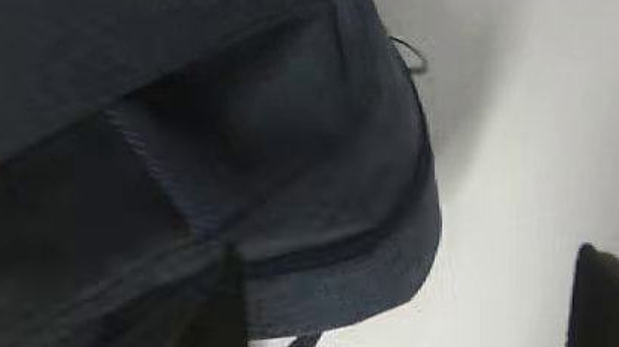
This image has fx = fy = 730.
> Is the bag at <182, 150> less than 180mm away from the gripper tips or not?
yep
